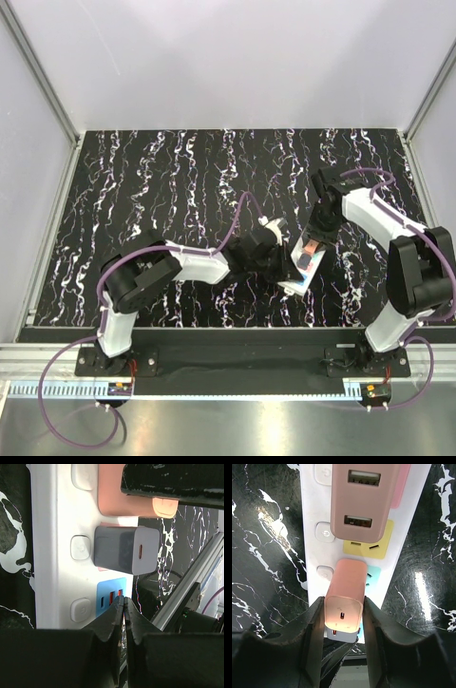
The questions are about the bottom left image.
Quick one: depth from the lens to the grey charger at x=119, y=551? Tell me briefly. 10.8 centimeters, roughly.
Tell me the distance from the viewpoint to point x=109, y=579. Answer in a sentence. Point x=109, y=579 sits about 14.1 centimeters away.
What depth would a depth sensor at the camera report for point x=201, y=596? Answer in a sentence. It's 43.1 centimeters away.
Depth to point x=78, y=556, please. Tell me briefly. Approximately 11.6 centimeters.
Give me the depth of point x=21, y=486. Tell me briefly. Close to 11.3 centimeters.
